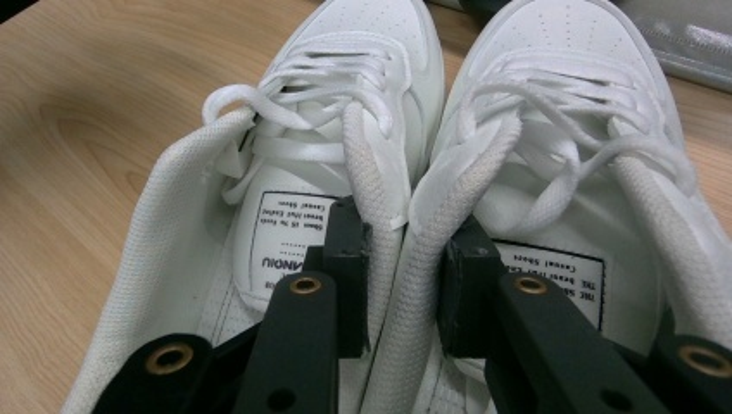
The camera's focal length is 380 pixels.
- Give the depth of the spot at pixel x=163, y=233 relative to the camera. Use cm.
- 9.6 cm.
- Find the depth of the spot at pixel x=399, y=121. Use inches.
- 5.4 in.
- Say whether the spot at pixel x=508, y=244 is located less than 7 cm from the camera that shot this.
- No.
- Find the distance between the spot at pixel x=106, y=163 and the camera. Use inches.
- 9.6 in.
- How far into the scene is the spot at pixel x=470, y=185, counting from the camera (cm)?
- 9.0 cm.
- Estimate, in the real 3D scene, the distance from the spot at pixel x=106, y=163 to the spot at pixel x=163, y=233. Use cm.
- 19.3 cm.
